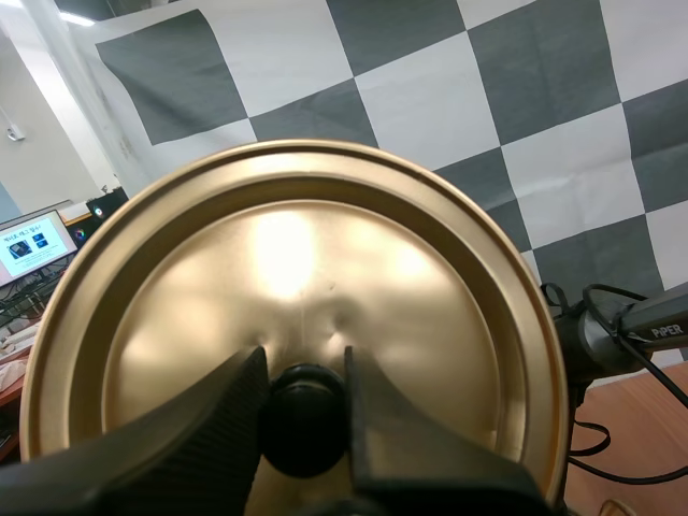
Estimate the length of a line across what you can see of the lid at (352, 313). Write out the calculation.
True size ≈ 16.6 cm
Edge pixels: (57, 290), (552, 329)
Size in pixels = √((552 − 57)² + (329 − 290)²) = 497 px
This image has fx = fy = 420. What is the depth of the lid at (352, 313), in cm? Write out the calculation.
Distance from the camera = focal length × true size ÷ size in pixels = 420 × 16.6 ÷ 497 = 14.0 cm
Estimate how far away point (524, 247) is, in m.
0.60
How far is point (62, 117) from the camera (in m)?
3.80
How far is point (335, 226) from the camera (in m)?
0.15
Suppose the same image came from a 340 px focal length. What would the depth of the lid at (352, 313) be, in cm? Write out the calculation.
Distance from the camera = focal length × true size ÷ size in pixels = 340 × 16.6 ÷ 497 = 11.4 cm
